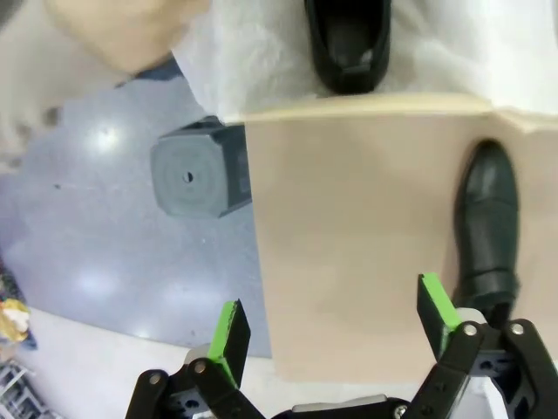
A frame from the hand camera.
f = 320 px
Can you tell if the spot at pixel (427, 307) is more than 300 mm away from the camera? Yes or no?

no

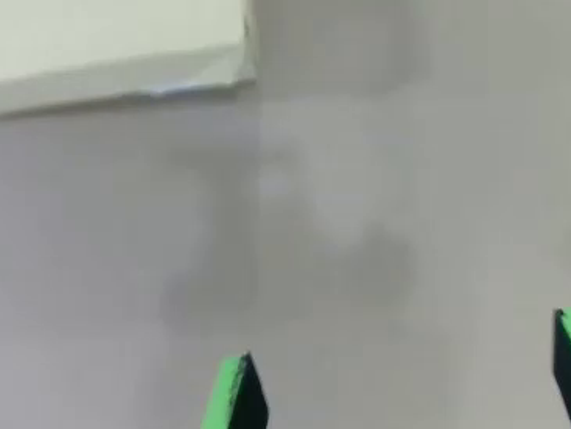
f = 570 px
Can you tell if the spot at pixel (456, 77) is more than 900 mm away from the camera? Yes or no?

no

